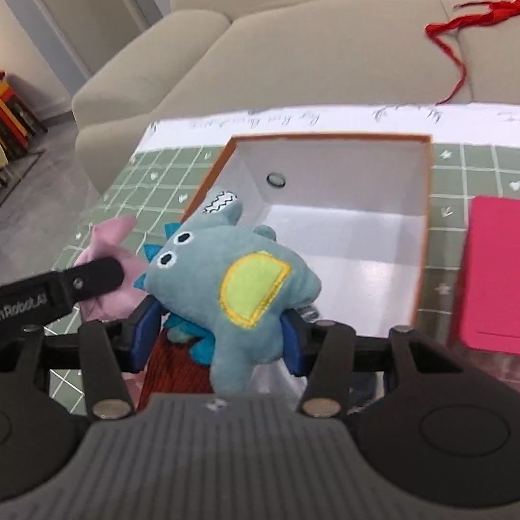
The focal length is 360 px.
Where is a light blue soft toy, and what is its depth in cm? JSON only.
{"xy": [227, 278], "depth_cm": 12.0}
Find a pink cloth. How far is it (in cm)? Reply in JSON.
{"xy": [116, 305], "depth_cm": 16.3}
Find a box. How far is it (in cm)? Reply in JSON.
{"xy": [513, 278], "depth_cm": 16.3}
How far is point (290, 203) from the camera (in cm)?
43.4
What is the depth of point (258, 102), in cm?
65.8
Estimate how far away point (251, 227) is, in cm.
43.2
